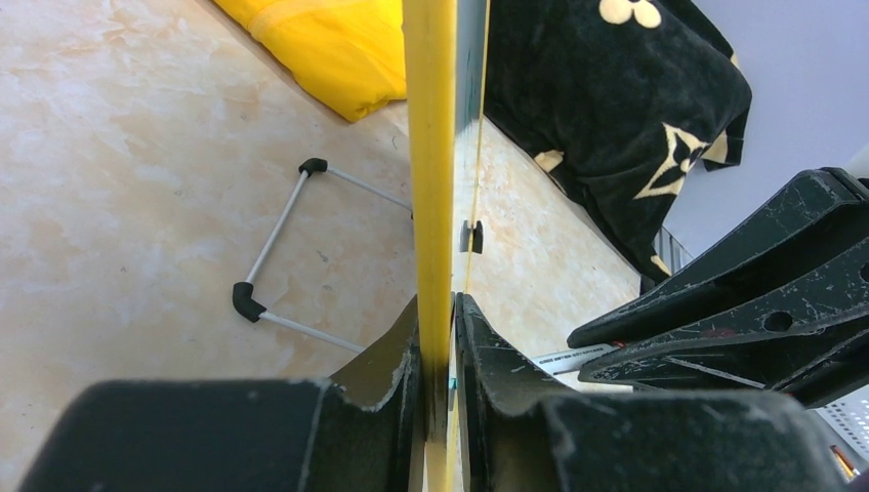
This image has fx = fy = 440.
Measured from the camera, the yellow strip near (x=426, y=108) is 6.6 cm away.
